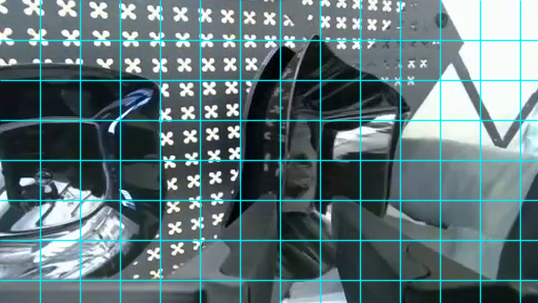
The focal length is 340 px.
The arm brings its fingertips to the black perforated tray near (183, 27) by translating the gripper 5.5 centimetres to the left, 5.8 centimetres up and 7.1 centimetres forward.
